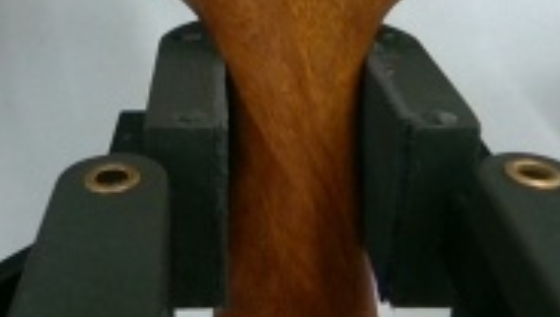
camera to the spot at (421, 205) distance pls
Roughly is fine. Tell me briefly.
The spot at (421, 205) sits 7 centimeters from the camera.
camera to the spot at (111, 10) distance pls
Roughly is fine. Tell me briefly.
The spot at (111, 10) sits 25 centimeters from the camera.
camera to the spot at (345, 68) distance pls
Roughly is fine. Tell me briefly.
The spot at (345, 68) sits 8 centimeters from the camera.
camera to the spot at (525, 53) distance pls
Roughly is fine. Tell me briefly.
The spot at (525, 53) sits 27 centimeters from the camera.
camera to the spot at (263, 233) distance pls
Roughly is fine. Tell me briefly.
The spot at (263, 233) sits 8 centimeters from the camera.
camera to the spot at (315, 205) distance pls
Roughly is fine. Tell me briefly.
The spot at (315, 205) sits 8 centimeters from the camera.
